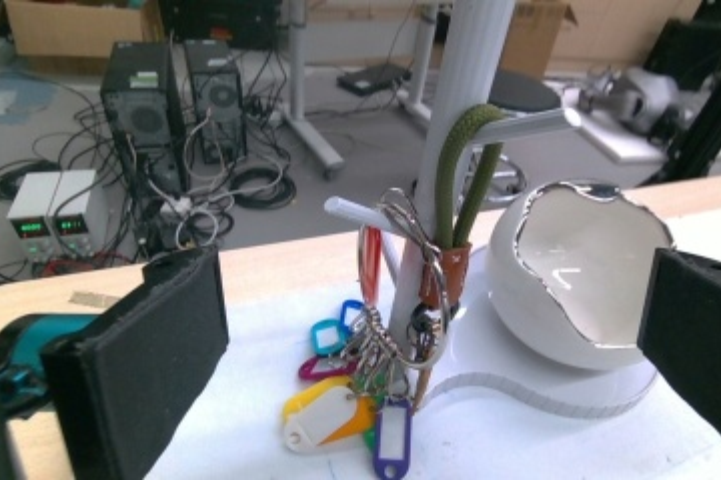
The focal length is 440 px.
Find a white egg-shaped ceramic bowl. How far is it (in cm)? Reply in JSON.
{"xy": [573, 281], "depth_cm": 35.0}
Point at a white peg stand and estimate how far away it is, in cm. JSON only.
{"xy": [473, 67], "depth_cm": 15.4}
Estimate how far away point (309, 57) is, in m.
1.700
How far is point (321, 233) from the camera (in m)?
1.379
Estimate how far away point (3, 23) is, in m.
2.080
